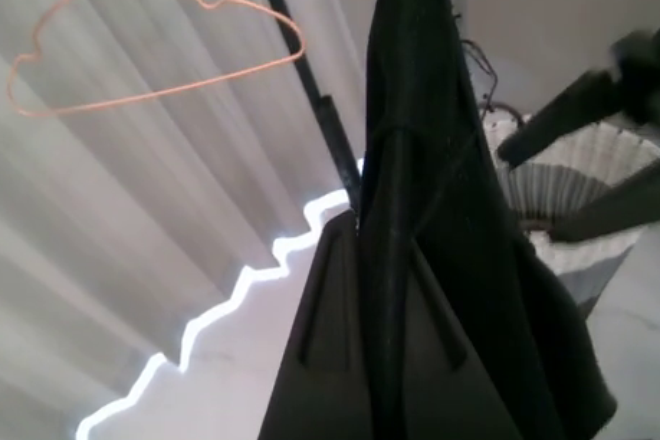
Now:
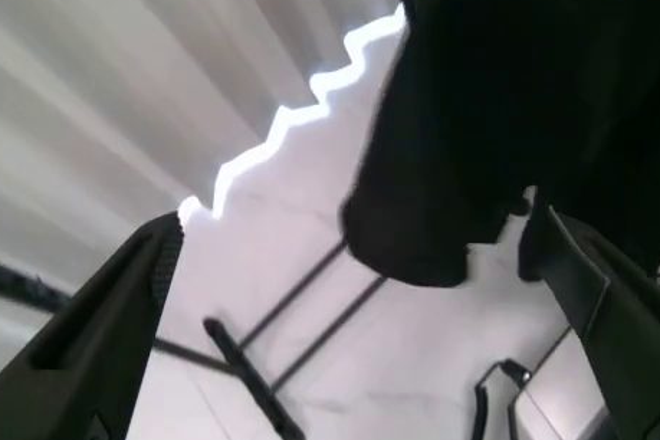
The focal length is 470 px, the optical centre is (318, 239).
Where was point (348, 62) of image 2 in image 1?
[308, 229]
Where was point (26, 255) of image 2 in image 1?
out of view
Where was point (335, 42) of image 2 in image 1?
[295, 213]
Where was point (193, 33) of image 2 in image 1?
[169, 214]
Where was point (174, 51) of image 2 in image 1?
[151, 229]
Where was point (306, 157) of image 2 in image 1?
[271, 316]
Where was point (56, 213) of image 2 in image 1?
[23, 382]
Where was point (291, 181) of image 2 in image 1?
[256, 341]
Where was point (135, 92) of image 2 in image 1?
[112, 266]
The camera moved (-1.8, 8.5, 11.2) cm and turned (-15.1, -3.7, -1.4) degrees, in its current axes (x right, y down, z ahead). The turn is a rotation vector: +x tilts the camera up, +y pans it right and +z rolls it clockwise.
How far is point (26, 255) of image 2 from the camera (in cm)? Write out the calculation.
Match in image 1: out of view, so can't triangulate
Depth ~ 116.4 cm
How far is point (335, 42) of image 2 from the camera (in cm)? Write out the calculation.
Match in image 1: (295, 213)
Lens distortion: small
Corrected for the turn = (295, 213) rotated by (15.1, 3.7, 1.4) degrees = (327, 84)
Parallax in y = 84 - 42 = 42 px
Pixels from centre = 84 - 239 = -155 px
Depth = (focal length * move down - pixels from centre * move ahead) / parallax = (470 * 8.5 - (-155) * 11.2) / 42 = (3995 - (-1736)) / 42 = 5731 / 42 = 136.5 cm
